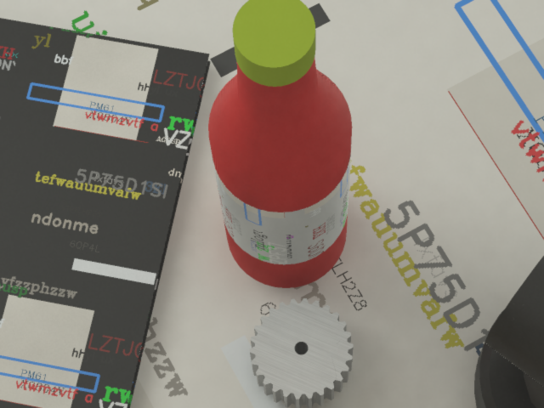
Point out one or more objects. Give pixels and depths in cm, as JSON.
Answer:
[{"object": "bottle", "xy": [281, 150], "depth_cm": 62.6}]

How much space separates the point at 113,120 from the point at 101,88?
19 millimetres

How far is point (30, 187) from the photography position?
788mm

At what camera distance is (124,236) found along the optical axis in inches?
30.64

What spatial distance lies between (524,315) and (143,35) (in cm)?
29.1

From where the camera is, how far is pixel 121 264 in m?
0.773

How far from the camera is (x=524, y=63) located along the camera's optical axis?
814mm

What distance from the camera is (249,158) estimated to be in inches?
24.99

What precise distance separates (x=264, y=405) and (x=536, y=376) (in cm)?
16.3

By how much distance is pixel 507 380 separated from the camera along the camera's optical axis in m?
0.724

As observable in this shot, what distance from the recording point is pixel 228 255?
78.4cm

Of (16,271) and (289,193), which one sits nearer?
(289,193)

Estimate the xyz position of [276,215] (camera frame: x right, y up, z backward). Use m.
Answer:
(0.002, -0.005, -0.673)

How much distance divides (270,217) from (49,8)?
0.731 feet

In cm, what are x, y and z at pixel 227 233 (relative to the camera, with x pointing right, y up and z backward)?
(-2.1, -1.4, -75.7)

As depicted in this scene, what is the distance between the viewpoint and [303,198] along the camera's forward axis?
65.7cm

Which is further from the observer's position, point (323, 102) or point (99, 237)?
point (99, 237)
